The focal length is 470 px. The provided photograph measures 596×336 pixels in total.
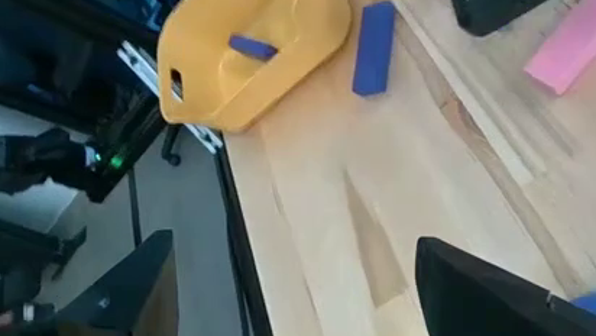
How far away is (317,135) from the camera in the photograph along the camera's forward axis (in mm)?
422

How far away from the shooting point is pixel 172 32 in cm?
51.5

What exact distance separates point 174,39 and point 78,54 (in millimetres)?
1578

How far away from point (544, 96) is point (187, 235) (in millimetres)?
1931

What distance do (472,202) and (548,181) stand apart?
0.046 meters

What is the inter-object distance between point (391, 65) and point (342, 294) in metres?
0.185

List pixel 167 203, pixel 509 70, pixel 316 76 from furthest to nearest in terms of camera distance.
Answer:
pixel 167 203 > pixel 316 76 > pixel 509 70

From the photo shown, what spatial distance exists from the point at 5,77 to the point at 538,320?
6.925 ft

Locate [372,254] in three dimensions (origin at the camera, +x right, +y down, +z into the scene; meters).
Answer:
(0.054, 0.063, 0.346)

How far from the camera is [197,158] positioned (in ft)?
7.206

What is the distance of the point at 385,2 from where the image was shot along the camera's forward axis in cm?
38.9

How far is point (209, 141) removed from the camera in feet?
1.749

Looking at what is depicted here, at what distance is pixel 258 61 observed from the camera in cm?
51.7

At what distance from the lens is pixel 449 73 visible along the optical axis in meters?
0.343

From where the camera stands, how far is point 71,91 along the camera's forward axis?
1.898 metres

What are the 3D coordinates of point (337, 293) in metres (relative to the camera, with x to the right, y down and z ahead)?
(0.030, 0.096, 0.359)

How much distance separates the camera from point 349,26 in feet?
1.391

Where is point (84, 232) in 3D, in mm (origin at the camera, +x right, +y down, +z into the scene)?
(-1342, 405, 2909)

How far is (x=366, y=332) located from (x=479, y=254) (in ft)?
0.322

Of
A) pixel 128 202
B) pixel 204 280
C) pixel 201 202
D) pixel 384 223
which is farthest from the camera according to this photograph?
pixel 128 202

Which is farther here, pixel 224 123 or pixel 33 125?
pixel 33 125

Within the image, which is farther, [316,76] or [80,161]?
[80,161]

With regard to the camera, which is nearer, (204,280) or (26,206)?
(204,280)
